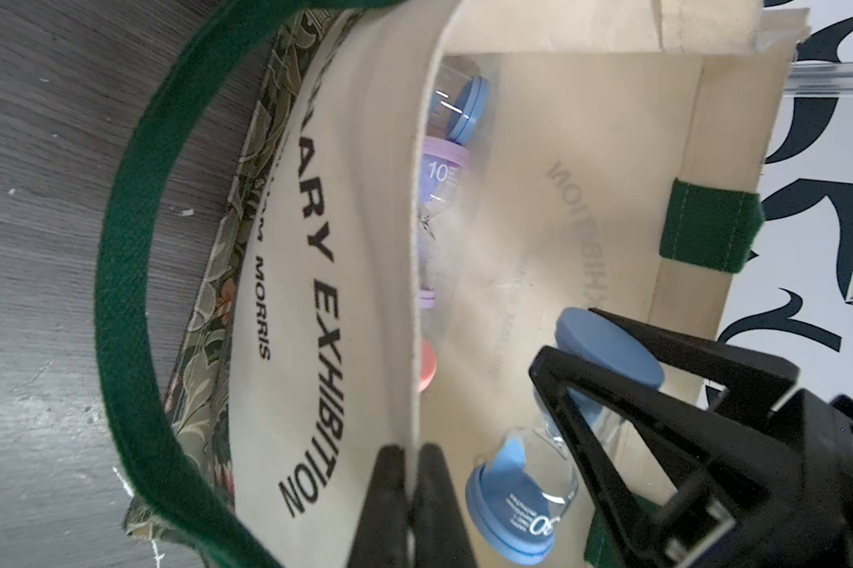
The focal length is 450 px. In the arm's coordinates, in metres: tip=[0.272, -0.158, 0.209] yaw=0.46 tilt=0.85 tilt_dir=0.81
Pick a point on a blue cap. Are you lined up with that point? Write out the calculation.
Blue cap: at (608, 352)
Where the gripper would land if lowered vertically: (353, 447)
Offset right in the image ≈ 0.114 m
Offset up in the image ≈ -0.014 m (measured parallel to the ground, though from here the point appears above the landing spot)
Image right, in the arm's axes = (cos(yaw), sin(yaw)) = (cos(0.46), sin(0.46)) = (0.896, 0.444)
Image up, in the arm's axes = (-sin(yaw), cos(yaw)) = (-0.444, 0.896)
Move = offset right × image right + offset up × image up = 0.114 × (0.896, 0.444) + (-0.014) × (-0.444, 0.896) = (0.108, 0.038) m
Goal = tip + move = (0.272, -0.158) + (0.108, 0.038) = (0.380, -0.120) m
Distance to move = √(0.108² + 0.038²) = 0.114 m
Lined up (within 0.02 m)? 0.114 ≥ 0.02, so no
